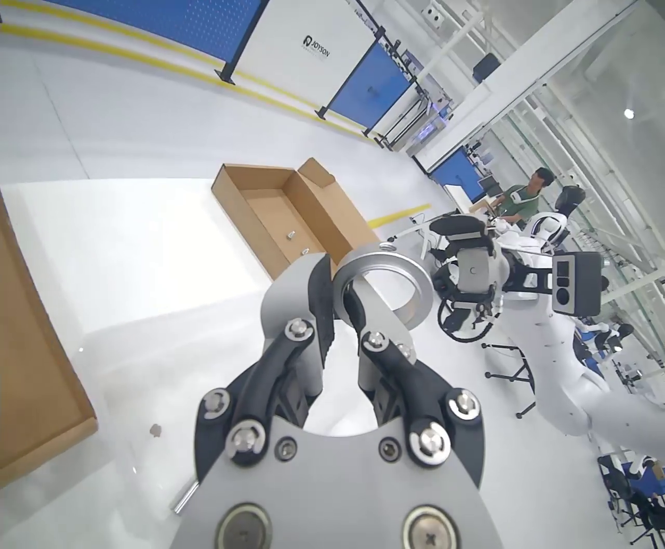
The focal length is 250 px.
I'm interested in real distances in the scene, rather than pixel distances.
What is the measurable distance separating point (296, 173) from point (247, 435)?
24.94 inches

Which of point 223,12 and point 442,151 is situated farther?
point 442,151

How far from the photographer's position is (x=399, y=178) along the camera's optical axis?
3.991 meters

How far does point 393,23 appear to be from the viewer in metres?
3.612

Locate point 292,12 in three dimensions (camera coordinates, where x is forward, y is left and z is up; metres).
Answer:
(1.810, 0.292, 2.057)

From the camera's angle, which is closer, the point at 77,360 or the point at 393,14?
the point at 77,360

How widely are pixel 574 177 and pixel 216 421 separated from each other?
599.1cm

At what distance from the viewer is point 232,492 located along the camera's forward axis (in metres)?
0.051

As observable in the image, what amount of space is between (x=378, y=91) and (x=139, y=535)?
4199 mm

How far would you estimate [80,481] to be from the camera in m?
0.208

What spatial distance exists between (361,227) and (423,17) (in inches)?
192.04

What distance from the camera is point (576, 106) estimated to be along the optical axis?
11.606 feet

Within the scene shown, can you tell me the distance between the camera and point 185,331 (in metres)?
0.345

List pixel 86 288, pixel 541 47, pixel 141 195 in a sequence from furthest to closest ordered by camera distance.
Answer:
pixel 541 47, pixel 141 195, pixel 86 288

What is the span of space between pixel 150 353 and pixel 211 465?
1.039ft

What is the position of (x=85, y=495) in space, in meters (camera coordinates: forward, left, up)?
(0.206, 0.232, -0.209)

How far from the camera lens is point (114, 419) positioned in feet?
0.818

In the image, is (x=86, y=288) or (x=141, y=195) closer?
(x=86, y=288)

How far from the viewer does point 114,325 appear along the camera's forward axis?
0.961 feet

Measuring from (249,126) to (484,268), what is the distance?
215.2 cm

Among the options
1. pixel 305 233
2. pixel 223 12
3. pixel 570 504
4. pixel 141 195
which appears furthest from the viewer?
pixel 570 504

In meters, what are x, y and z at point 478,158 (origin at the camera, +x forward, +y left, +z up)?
(4.564, -2.807, 2.204)

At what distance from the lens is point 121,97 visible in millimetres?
1223
